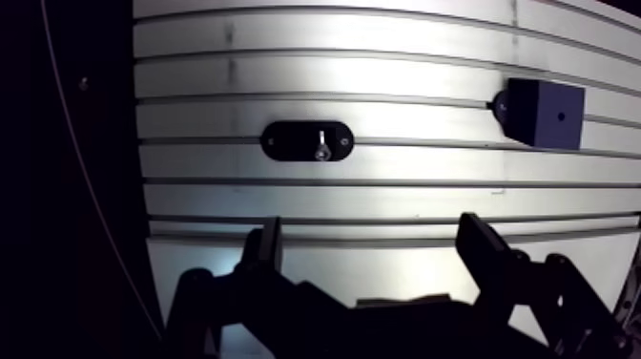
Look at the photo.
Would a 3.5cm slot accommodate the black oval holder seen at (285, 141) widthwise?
No

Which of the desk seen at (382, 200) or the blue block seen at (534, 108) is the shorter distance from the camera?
The blue block.

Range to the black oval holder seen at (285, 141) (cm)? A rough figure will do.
I'd say 40cm.

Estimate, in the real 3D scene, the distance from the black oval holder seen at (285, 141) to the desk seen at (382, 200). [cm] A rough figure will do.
Estimated: 14cm.

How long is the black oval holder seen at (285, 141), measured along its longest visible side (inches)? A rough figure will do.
I make the black oval holder seen at (285, 141) about 4in.

